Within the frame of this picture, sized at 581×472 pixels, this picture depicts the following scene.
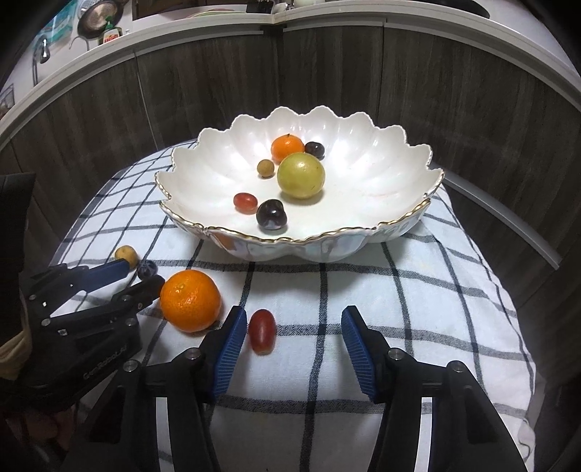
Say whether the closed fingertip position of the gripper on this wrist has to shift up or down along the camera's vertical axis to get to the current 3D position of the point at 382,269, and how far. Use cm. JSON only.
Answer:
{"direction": "up", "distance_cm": 2.0}

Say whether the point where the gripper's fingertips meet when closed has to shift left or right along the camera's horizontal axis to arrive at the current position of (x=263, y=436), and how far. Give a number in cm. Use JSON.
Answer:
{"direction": "left", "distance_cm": 1.9}

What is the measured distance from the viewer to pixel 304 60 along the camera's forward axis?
0.481 meters

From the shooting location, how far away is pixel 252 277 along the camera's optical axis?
178 mm

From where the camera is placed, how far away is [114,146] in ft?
1.279

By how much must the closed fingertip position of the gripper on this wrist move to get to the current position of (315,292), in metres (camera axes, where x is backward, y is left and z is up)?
(-0.036, -0.015, 0.005)

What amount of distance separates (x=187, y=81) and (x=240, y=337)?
2.128ft

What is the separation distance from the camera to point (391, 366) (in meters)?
0.070

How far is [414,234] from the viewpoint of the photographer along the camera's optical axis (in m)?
0.195

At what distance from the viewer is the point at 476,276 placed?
6.00 inches

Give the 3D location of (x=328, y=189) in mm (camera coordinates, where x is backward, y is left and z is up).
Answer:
(-243, -39, 68)

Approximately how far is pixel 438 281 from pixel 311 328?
0.113m

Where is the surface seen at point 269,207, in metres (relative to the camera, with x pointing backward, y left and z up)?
(-0.190, 0.021, 0.036)

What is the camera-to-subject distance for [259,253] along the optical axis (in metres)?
0.133

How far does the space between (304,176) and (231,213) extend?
83 millimetres

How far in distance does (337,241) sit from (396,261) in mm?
91

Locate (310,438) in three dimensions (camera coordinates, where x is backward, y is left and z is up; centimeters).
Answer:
(-9.4, -1.0, -10.8)

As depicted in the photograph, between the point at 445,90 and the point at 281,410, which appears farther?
the point at 445,90

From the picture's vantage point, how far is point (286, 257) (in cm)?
18.9

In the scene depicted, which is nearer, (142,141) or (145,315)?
(145,315)

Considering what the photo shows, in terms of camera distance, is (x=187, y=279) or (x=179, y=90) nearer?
(x=187, y=279)

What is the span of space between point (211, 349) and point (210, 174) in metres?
0.231

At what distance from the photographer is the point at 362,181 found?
25.4 centimetres

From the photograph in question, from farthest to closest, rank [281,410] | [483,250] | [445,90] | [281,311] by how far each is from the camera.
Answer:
[483,250] > [445,90] > [281,311] > [281,410]

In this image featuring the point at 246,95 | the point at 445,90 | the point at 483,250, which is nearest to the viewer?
the point at 445,90

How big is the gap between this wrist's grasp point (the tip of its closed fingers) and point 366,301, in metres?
0.059

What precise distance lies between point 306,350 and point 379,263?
93 mm
